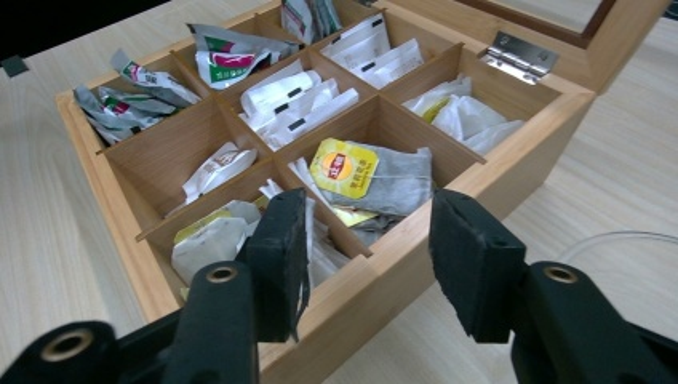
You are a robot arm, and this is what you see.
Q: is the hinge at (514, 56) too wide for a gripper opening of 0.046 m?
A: No
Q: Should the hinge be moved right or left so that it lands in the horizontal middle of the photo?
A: left
